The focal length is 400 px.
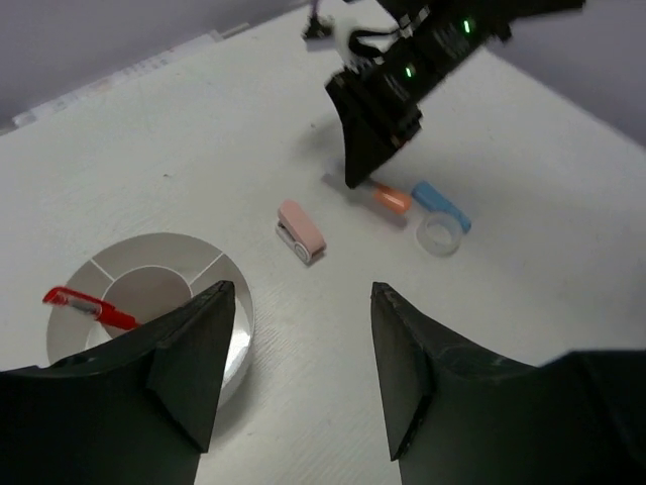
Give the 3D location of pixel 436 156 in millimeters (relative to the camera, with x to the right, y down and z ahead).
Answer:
(168, -125, 549)

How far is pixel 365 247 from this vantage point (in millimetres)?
460

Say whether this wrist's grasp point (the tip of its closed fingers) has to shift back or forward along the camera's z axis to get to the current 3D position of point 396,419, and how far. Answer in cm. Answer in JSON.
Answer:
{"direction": "back", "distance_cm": 4.7}

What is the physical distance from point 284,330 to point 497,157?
398 mm

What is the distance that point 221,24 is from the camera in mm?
640

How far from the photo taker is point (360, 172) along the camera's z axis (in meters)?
0.438

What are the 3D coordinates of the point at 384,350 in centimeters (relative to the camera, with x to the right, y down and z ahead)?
(2.1, 3.1, 11.9)

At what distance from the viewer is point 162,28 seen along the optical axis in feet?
1.865

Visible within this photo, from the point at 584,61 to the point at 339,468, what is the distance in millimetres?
727

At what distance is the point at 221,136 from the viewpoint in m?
0.513

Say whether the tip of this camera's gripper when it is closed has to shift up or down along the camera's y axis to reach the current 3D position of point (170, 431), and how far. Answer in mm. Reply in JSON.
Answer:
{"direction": "down", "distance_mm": 25}

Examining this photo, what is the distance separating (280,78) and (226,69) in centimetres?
7.9

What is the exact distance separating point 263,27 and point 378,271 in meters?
0.459

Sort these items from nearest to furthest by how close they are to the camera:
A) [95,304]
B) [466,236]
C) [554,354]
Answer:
1. [95,304]
2. [554,354]
3. [466,236]

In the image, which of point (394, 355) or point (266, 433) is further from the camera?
point (266, 433)

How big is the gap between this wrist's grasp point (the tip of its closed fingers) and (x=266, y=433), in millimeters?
252

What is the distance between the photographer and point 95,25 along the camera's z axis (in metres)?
0.497

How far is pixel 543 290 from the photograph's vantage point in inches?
18.21

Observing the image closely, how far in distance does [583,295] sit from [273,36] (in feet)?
1.897

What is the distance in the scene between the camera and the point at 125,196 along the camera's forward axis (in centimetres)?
45.0

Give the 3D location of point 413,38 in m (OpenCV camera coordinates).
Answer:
(0.085, -0.180, 0.342)

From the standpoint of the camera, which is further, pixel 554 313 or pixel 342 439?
pixel 554 313

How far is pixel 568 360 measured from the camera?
0.036m

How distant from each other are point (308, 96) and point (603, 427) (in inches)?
23.24

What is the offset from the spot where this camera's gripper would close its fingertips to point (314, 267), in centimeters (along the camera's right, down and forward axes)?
(0.4, 0.6, 28.8)

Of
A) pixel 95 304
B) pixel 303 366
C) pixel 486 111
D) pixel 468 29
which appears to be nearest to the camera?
pixel 95 304

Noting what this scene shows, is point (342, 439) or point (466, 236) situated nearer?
point (342, 439)
